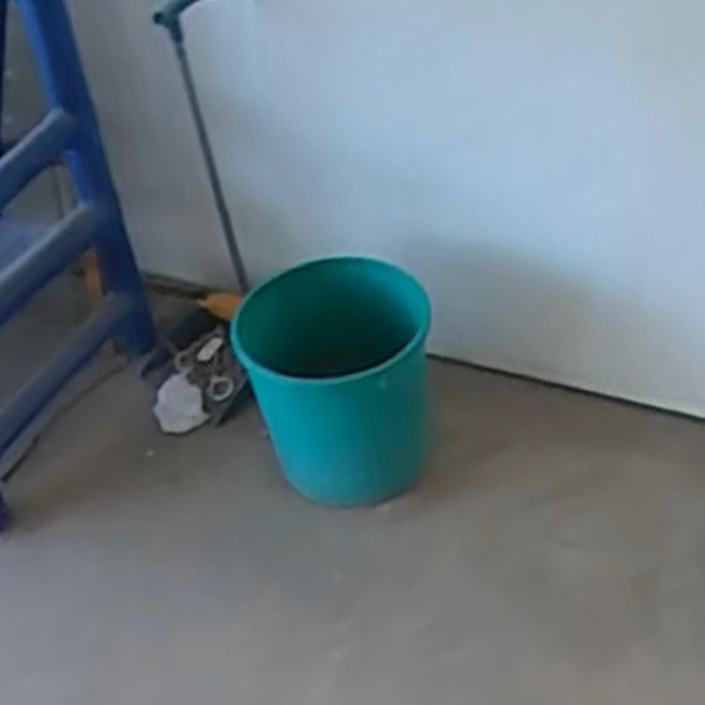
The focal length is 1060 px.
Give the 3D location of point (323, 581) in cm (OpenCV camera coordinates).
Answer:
(-5.3, 41.4, 188.9)

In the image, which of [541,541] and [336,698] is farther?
[541,541]

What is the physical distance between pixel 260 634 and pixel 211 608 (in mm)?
133

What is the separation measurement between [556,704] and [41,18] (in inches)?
61.39

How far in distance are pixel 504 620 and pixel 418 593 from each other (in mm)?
159

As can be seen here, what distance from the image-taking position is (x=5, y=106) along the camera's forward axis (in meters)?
2.21

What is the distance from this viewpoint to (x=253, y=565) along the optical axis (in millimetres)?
1966

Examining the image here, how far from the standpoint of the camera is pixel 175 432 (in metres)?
2.26

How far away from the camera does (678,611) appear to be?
5.625ft

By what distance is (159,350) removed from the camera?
2293 millimetres

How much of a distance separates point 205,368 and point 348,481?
530 millimetres

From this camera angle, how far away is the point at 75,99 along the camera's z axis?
2254 mm

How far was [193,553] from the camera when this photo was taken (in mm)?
2010

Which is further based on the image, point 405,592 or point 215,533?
point 215,533

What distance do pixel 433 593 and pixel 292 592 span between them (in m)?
0.26

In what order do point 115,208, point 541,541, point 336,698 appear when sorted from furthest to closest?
point 115,208, point 541,541, point 336,698

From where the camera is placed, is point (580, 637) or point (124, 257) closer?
point (580, 637)

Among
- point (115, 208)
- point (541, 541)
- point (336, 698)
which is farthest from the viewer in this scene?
point (115, 208)

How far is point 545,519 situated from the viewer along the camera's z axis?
1.90 m

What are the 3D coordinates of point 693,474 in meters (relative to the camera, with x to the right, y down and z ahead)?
(0.623, 0.222, 1.906)

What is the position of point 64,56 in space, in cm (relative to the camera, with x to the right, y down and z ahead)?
(-58.3, -59.9, 221.2)

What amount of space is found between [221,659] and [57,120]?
1.12 m

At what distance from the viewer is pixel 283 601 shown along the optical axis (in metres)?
1.88
